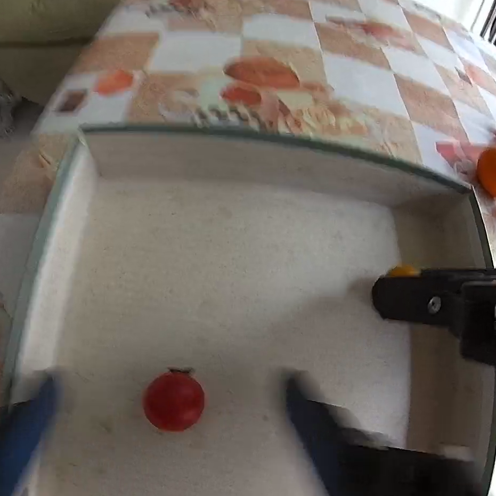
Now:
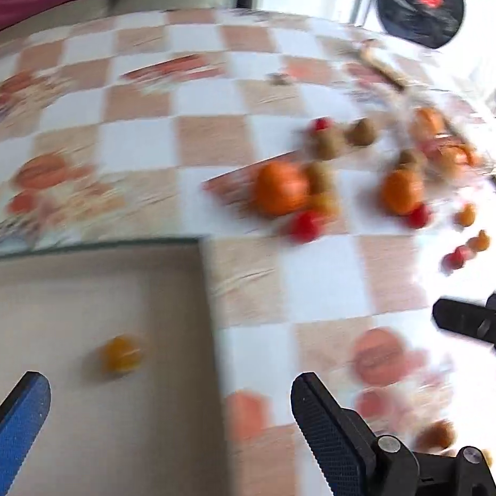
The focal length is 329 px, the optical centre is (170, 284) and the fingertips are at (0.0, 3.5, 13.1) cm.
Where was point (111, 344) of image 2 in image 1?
[381, 276]
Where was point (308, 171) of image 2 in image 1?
out of view
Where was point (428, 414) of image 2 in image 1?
out of view
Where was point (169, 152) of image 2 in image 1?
[398, 102]
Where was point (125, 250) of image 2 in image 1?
[395, 178]
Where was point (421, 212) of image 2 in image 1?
out of view
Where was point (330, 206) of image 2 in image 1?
out of view
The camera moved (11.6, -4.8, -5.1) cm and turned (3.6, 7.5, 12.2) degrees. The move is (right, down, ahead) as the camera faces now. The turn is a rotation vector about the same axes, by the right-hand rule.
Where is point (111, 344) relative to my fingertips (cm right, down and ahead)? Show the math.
Match in image 1: (381, 276)
Lens distortion: too large to triangulate
Depth ≈ 18.3 cm
Right of the camera = (x − centre x) × depth ÷ focal length = (111 − 170) × 18.3 ÷ 329 = -3.3 cm
Down from the camera = (y − centre y) × depth ÷ focal length = (344 − 284) × 18.3 ÷ 329 = 3.3 cm
Offset = (right, down, depth) − fingertips = (-3.3, 3.3, 18.3) − (0.0, 3.5, 13.1) = (-3.3, -0.2, 5.2) cm
Would the fingertips close on that exact spot? no
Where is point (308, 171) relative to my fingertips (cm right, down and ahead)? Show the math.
Match in image 1: out of view, so can't triangulate
Depth ≈ 21.8 cm
Right of the camera ≈ 10.2 cm
Down from the camera ≈ -8.3 cm
Offset = (right, down, depth) − fingertips = (10.2, -8.3, 21.8) − (0.0, 3.5, 13.1) = (10.2, -11.8, 8.7) cm
Would the fingertips close on that exact spot? no
